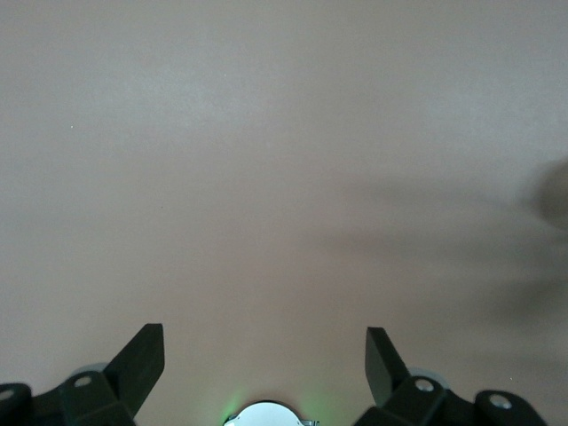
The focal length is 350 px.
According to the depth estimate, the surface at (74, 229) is 64.1 centimeters from the camera.
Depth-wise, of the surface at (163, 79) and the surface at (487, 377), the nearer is the surface at (163, 79).
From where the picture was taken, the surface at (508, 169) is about 59.2 centimeters away.
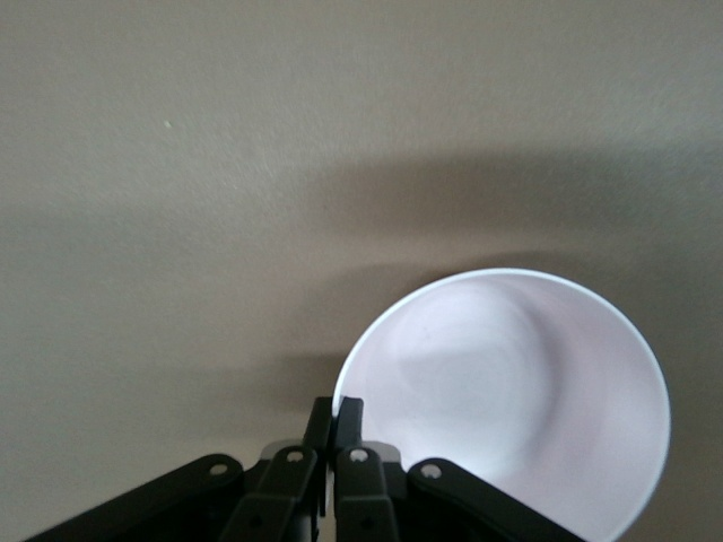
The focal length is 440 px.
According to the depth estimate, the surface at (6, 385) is 20.6 centimeters from the camera.
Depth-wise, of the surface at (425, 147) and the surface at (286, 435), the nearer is the surface at (425, 147).
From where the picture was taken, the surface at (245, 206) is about 18.1 centimeters away.
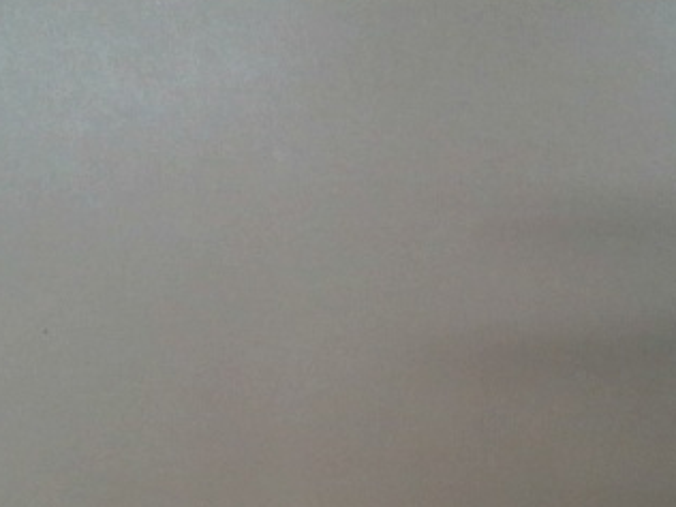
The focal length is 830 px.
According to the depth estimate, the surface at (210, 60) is 60.0 centimeters from the camera.
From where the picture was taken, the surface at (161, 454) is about 64.4 centimeters away.
